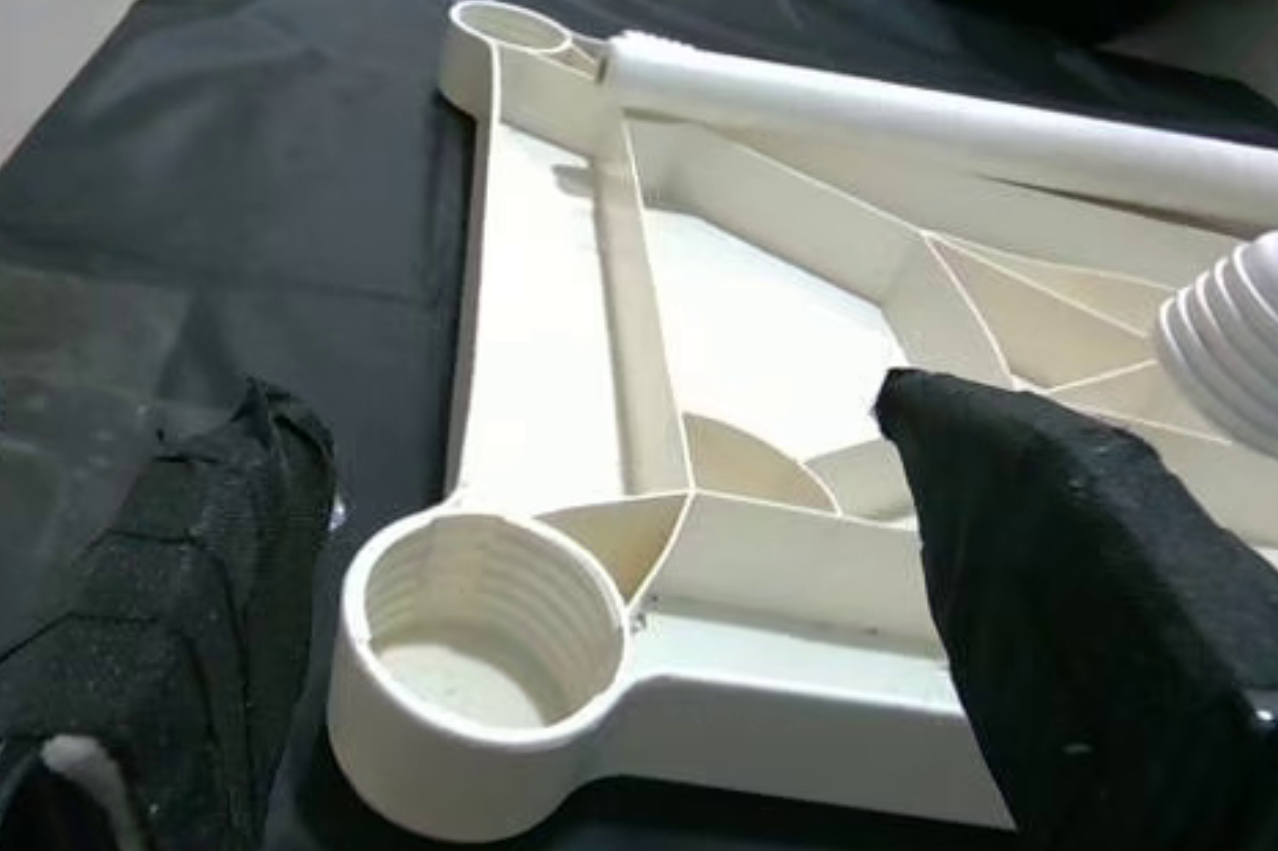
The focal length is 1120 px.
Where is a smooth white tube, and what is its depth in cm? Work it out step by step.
Pixel: (1183, 160)
Opposite edges: (985, 173), (997, 103)
Size in pixels = sqrt((997 - 985)^2 + (173 - 103)^2) = 71 px
Actual size: about 2.8 cm
Distance = focal length * actual size / size in pixels = 1120 * 2.8 / 71 = 44.2 cm
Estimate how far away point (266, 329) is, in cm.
31.5
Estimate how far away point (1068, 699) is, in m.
0.075
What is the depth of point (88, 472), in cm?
25.3
